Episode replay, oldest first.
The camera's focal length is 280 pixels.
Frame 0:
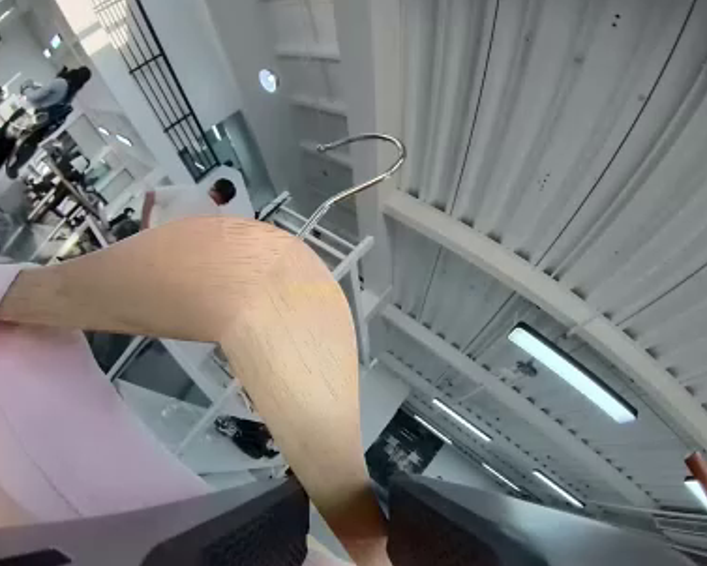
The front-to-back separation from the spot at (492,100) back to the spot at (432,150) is 0.49 m.
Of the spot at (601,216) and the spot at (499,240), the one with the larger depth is the spot at (499,240).
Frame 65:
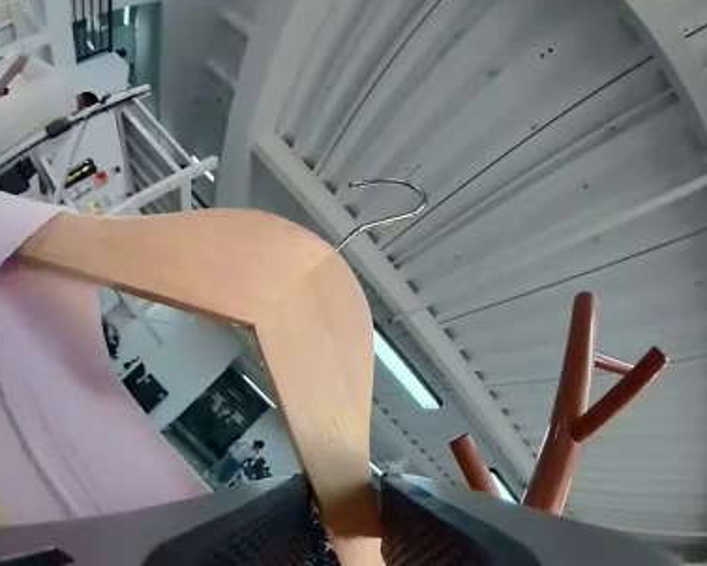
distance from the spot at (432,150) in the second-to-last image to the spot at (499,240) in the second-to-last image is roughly 0.79 m
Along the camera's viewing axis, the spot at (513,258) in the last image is 1.54 m out.
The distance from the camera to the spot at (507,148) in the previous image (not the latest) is 1.47 m.
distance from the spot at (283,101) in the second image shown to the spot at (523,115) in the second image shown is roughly 1.46 m
